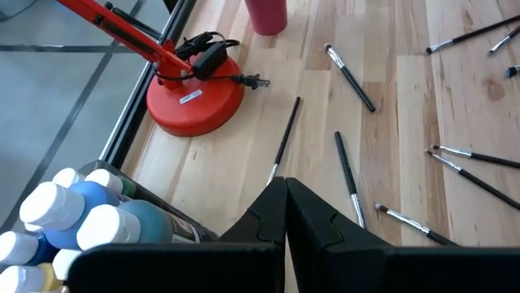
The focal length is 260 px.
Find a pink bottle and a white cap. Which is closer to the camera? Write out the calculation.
Pink bottle: pixel (270, 13), depth ≈ 40.2 cm
White cap: pixel (53, 206), depth ≈ 16.3 cm
Depths: 16.3 < 40.2
Closer: white cap
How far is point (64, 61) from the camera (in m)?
1.96
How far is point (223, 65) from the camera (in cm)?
38.4
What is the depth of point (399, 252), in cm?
3.5
